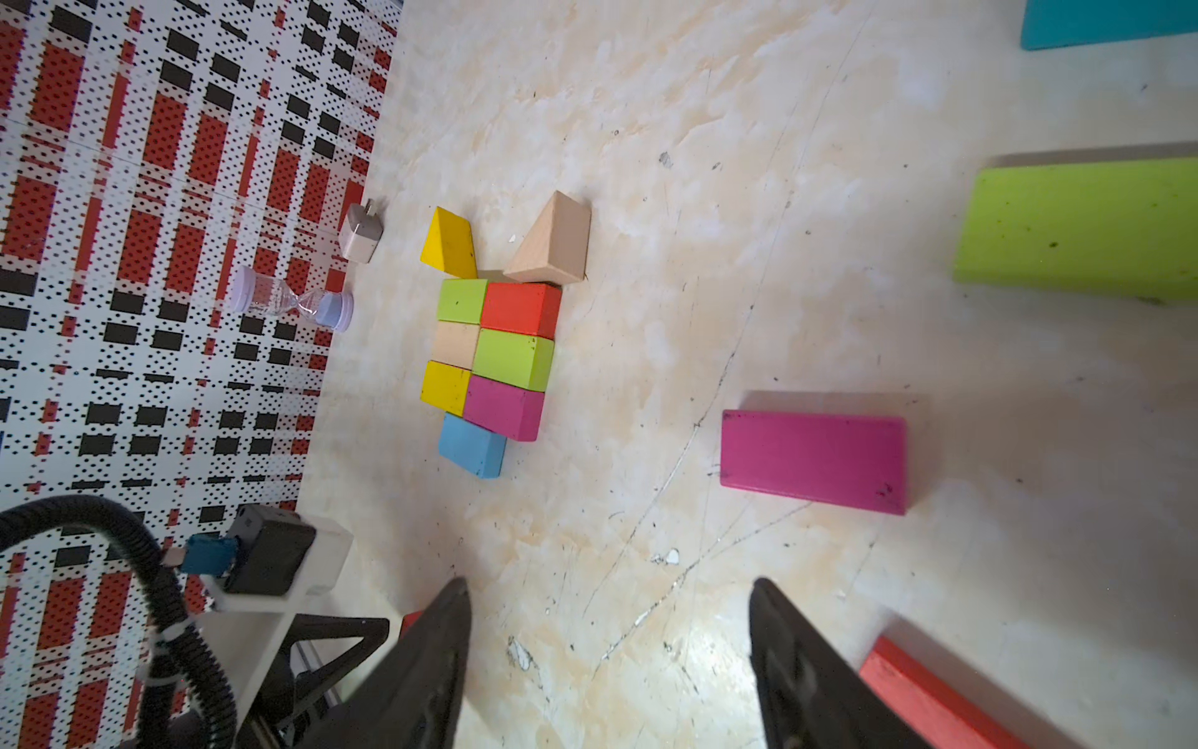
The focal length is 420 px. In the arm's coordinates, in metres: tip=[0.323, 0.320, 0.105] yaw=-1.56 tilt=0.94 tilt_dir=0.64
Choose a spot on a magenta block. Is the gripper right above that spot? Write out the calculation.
Magenta block: pixel (830, 459)
Spot straight below the gripper: (755, 556)
Error right in the picture ≈ 0.034 m
Error up in the picture ≈ 0.034 m
Picture right, in the arm's axes = (cos(yaw), sin(yaw)) = (cos(-1.56), sin(-1.56)) = (0.011, -1.000)
Picture up, in the arm's axes = (-sin(yaw), cos(yaw)) = (1.000, 0.011)
Move = error right × picture right + error up × picture up = 0.034 × (0.011, -1.000) + 0.034 × (1.000, 0.011) = (0.034, -0.034) m
Goal = tip + move = (0.323, 0.320) + (0.034, -0.034) = (0.357, 0.286) m
Length of the move = √(0.034² + (-0.034)²) = 0.048 m
Lined up (within 0.02 m)? 0.048 ≥ 0.02, so no
